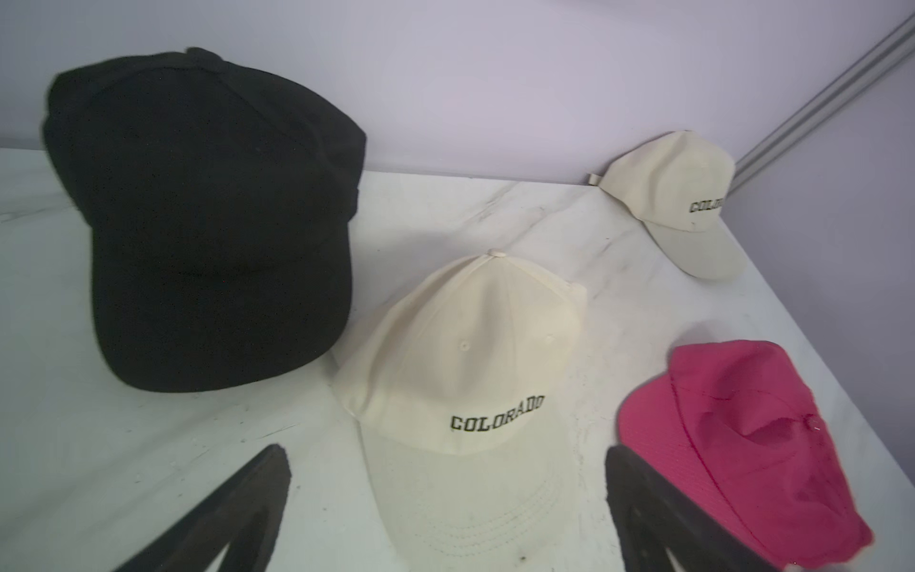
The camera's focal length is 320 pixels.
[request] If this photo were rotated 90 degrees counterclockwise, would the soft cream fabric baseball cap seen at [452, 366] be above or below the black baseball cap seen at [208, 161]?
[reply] Above.
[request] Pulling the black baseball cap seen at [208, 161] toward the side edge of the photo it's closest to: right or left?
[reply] Left.
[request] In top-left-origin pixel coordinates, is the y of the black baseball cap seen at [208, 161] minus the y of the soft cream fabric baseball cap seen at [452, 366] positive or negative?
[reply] Negative.
